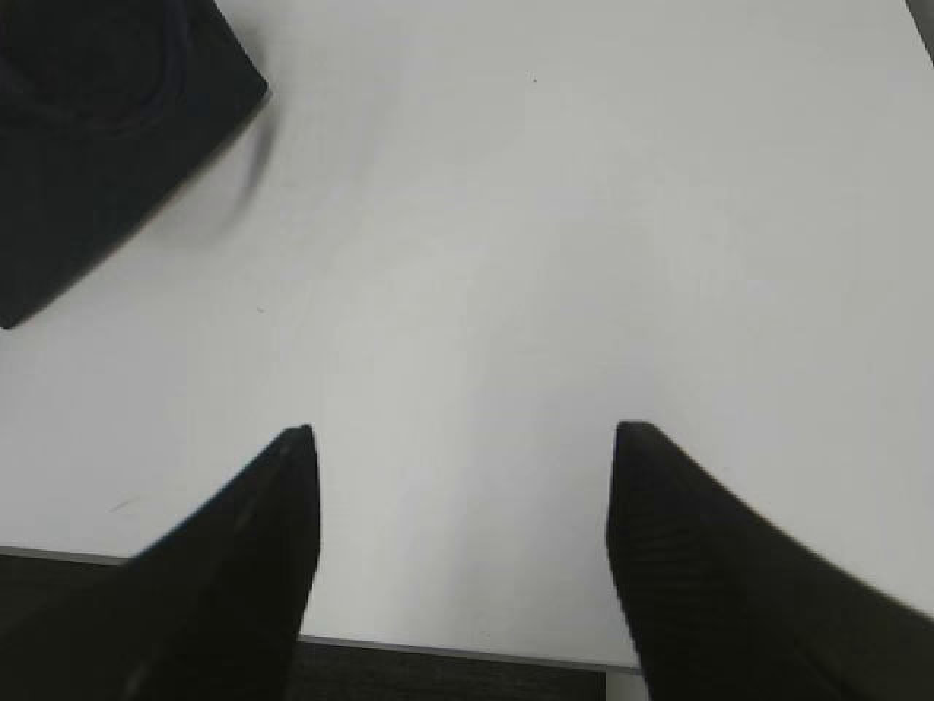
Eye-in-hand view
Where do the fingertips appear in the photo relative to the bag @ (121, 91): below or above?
In the photo, the fingertips are below the bag @ (121, 91).

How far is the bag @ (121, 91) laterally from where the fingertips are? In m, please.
For the bag @ (121, 91): 0.177 m to the left.

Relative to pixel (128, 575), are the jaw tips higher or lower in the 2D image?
In the 2D image, the jaw tips appear higher than pixel (128, 575).

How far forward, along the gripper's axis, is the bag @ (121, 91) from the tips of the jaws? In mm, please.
The bag @ (121, 91): 309 mm.

